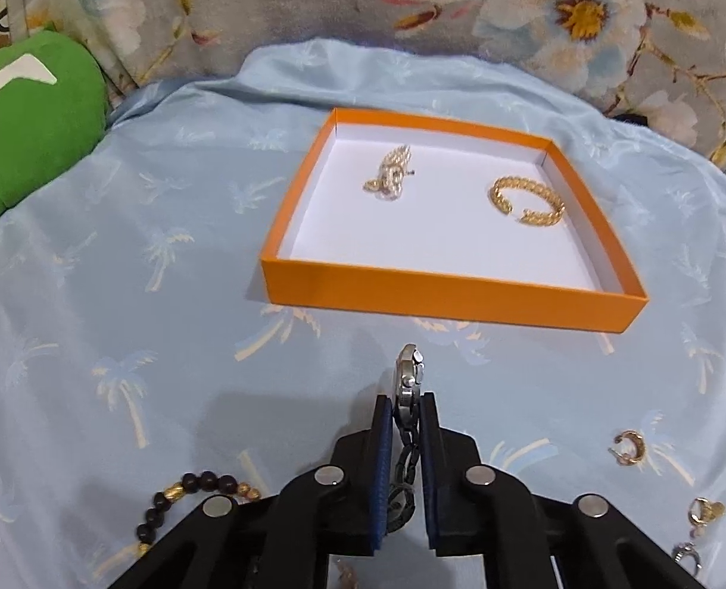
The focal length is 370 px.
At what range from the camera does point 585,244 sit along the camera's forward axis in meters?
0.229

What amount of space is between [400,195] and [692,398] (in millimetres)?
243

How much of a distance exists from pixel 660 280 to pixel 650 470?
16.2 cm

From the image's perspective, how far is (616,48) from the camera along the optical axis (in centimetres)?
30.4

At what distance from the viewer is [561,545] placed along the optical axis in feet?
0.181

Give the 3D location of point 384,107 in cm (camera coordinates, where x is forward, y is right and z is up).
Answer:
(31.7, 1.6, 17.7)

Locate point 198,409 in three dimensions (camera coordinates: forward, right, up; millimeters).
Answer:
(144, -73, -49)

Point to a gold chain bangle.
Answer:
[526,199]

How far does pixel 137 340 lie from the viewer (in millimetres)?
166

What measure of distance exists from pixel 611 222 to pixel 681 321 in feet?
0.338

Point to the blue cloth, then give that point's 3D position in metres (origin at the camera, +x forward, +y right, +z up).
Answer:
[106, 310], at (0.177, -0.152, -0.008)

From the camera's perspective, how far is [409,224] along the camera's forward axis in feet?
0.779

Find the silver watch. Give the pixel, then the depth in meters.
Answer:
(409, 375), 0.130 meters

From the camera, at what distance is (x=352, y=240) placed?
223 millimetres

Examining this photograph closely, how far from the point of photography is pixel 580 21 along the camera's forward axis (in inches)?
11.20

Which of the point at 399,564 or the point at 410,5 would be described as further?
the point at 410,5

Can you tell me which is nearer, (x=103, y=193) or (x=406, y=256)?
(x=406, y=256)

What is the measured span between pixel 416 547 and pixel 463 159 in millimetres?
299

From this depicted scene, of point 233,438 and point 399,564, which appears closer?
point 399,564

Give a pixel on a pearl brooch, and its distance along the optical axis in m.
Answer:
(389, 178), 0.263 m

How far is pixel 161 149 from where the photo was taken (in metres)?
0.300
